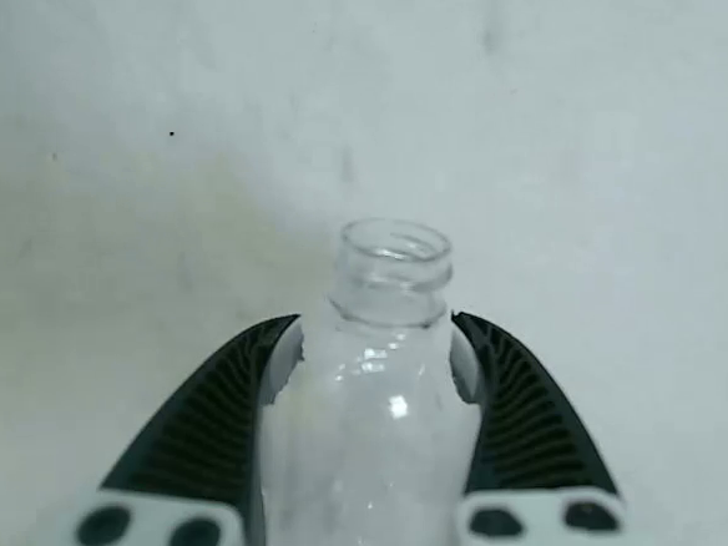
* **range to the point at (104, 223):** 15.2 cm
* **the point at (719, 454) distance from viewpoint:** 18.2 cm
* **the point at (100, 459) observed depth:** 16.8 cm
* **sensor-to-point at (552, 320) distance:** 16.5 cm
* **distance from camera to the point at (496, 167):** 15.4 cm
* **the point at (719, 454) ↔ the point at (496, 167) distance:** 12.4 cm
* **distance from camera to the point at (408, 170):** 15.3 cm
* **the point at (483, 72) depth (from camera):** 14.8 cm
